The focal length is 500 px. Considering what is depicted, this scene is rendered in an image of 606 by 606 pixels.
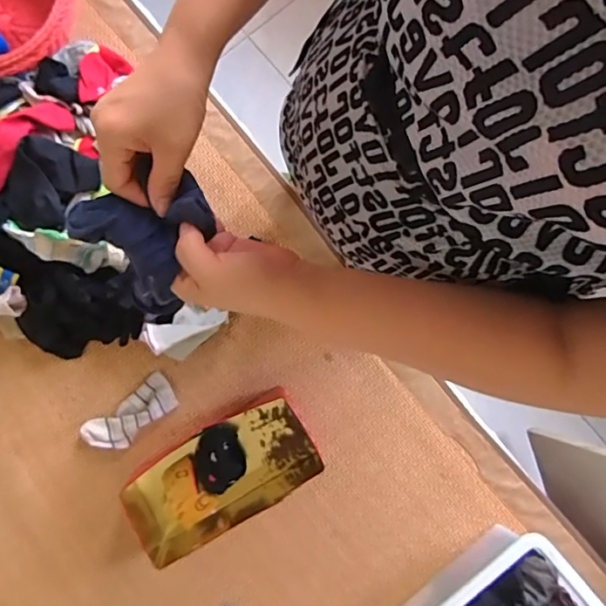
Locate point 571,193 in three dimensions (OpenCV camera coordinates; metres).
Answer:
(0.106, -0.045, 0.207)

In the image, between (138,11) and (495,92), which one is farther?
(138,11)

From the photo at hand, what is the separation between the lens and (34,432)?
31.49 inches

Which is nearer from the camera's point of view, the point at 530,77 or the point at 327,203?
the point at 530,77

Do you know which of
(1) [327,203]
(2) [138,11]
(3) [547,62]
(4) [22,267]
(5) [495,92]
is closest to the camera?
(3) [547,62]

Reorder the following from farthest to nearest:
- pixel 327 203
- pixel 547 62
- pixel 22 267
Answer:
pixel 22 267
pixel 327 203
pixel 547 62

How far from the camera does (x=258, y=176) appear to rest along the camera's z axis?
840mm

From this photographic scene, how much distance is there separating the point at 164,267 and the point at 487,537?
0.75 metres

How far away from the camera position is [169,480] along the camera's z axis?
0.80 m

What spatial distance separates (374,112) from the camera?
1.119ft

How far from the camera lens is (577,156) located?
0.20 m

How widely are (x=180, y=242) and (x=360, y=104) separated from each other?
163mm

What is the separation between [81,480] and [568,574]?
0.74 meters

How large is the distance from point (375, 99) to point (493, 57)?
0.13m

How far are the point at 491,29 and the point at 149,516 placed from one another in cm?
83.9

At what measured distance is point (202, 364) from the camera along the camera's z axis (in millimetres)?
836

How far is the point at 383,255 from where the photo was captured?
42.5cm

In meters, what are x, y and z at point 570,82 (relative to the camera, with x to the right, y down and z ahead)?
(0.106, -0.089, 0.202)

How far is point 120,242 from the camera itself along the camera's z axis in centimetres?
35.6

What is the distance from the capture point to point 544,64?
0.671 ft

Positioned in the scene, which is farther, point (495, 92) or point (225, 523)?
point (225, 523)

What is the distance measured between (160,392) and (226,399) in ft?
0.35

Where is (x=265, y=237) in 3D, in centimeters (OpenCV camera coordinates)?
(-6.7, -11.5, 83.9)
